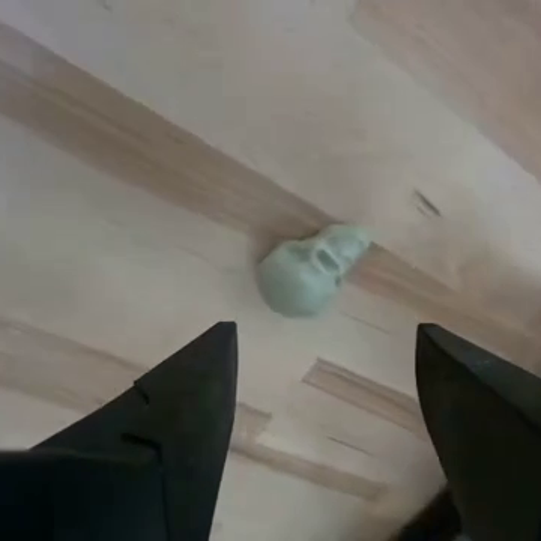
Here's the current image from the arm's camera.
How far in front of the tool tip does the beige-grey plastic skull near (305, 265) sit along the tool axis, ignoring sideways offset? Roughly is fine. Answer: 4 centimeters.
